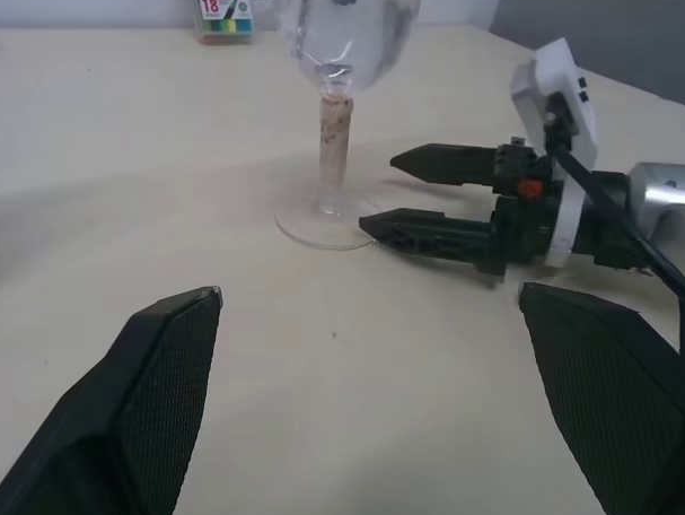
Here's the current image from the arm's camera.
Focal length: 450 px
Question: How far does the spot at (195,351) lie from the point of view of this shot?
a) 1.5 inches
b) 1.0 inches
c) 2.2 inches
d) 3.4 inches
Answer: d

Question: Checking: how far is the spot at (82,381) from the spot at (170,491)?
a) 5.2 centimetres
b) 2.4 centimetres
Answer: b

